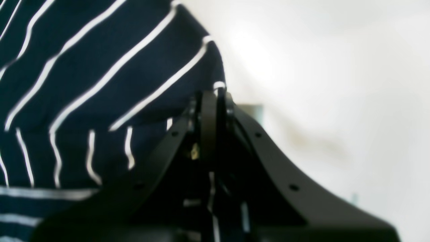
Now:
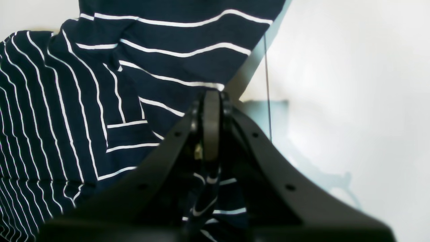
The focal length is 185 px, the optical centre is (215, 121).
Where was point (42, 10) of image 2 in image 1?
out of view
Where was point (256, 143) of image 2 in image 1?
on the gripper
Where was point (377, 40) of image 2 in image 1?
[291, 92]
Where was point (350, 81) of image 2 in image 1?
hidden
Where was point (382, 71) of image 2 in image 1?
[299, 127]
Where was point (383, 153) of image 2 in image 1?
hidden
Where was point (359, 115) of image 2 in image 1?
hidden
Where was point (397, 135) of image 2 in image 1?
hidden
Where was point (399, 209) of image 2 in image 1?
out of view
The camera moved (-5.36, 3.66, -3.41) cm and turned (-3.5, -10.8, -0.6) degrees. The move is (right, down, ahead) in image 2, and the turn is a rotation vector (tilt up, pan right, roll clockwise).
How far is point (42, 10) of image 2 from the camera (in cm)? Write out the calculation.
In image 1: out of view, so can't triangulate
Estimated depth ≈ 20.0 cm
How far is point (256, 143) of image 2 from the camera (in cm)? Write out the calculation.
In image 1: it moves with the camera, so can't triangulate
Estimated depth ≈ 7.8 cm
